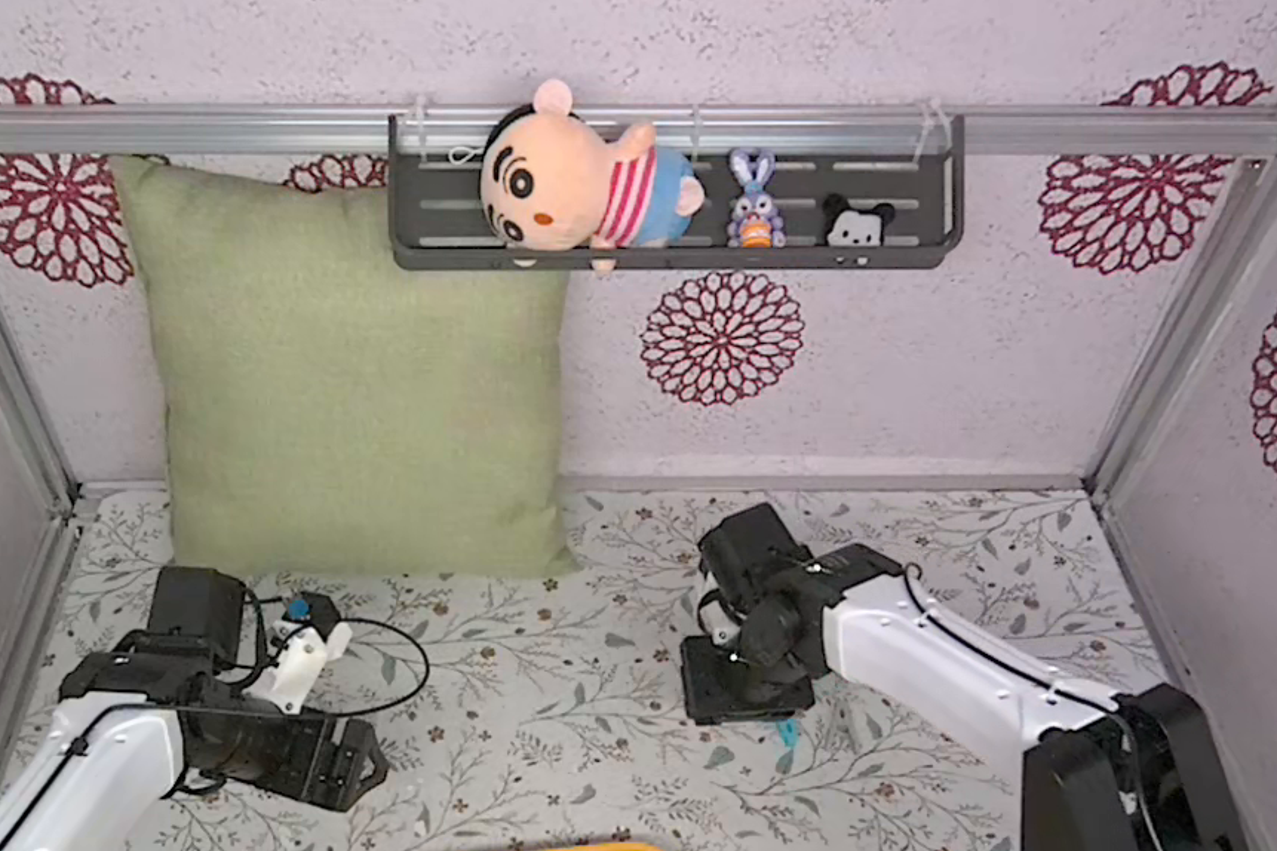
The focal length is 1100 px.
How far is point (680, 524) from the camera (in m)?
1.216
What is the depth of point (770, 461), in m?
1.280
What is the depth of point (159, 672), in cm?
63.8
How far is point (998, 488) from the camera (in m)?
1.262
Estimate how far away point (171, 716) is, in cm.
61.5
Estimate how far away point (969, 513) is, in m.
1.224
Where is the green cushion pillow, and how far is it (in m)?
(361, 374), 0.997 m
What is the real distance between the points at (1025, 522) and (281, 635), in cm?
84.1
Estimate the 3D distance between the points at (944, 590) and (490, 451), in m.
0.503
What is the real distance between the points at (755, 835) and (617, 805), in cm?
12.4
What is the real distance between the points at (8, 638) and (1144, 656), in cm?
116.9
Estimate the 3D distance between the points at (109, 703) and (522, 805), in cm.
47.1
